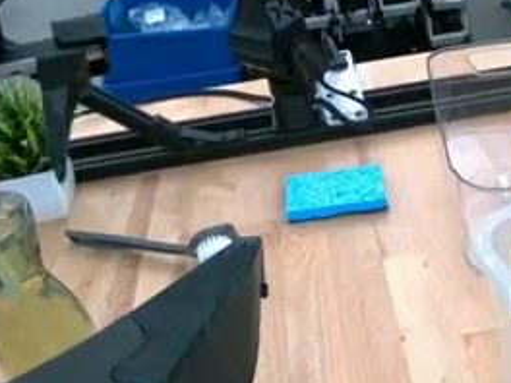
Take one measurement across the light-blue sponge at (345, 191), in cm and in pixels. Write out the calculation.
True span ≈ 10.3 cm
Edge pixels: (286, 200), (384, 186)
Span in the image = √((384 − 286)² + (200 − 186)²) = 99 px
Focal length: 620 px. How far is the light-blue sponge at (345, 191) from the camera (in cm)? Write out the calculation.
Distance from the camera = focal length × true span / span in the image = 620 × 10.3 / 99 = 64.5 cm
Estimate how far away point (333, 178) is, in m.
0.670
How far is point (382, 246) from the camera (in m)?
0.600
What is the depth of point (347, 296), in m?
0.553
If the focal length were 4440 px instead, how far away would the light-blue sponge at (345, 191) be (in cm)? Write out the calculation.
Distance from the camera = focal length × true span / span in the image = 4440 × 10.3 / 99 = 461.9 cm
